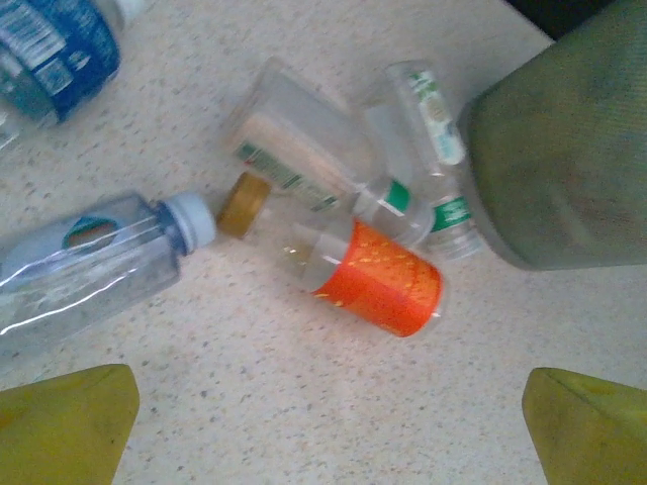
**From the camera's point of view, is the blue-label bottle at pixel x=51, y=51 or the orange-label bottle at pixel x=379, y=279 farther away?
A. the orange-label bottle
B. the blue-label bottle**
A

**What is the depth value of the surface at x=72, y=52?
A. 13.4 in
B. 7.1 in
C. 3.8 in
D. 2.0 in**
B

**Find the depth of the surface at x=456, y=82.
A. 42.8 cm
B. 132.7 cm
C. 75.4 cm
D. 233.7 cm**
A

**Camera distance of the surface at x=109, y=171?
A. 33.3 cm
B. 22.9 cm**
B

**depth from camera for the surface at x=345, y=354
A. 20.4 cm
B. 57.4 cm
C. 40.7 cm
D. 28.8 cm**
D

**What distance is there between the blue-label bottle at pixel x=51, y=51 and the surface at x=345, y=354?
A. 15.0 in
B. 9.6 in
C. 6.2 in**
B

